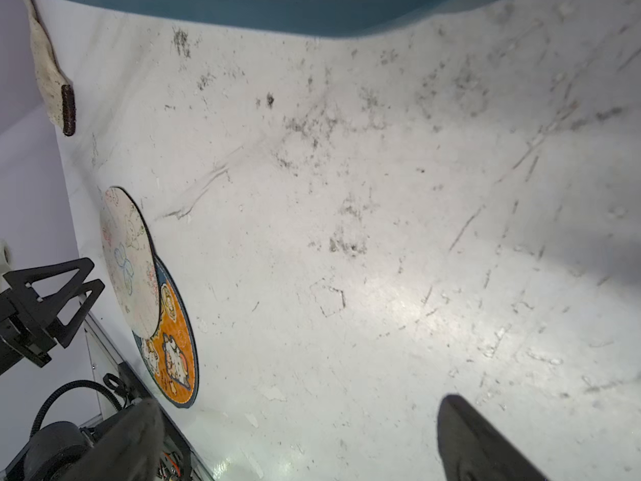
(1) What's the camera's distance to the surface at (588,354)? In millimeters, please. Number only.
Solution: 125
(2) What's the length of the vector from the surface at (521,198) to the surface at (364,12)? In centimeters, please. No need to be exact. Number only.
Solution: 9
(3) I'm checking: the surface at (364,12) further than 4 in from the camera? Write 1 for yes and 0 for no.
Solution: 0
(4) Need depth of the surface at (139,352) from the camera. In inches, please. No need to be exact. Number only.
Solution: 18
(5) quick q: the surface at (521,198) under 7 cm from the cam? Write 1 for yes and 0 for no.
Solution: 0
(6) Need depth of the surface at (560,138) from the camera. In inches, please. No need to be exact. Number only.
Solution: 4
